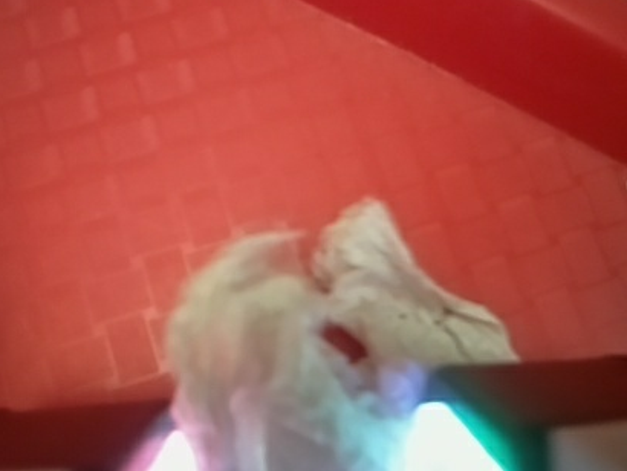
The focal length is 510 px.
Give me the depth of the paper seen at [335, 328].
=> 7.5 centimetres.
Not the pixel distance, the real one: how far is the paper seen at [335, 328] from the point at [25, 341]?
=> 4.8 centimetres.
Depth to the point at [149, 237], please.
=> 8.0 centimetres.
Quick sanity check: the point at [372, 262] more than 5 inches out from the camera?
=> No.
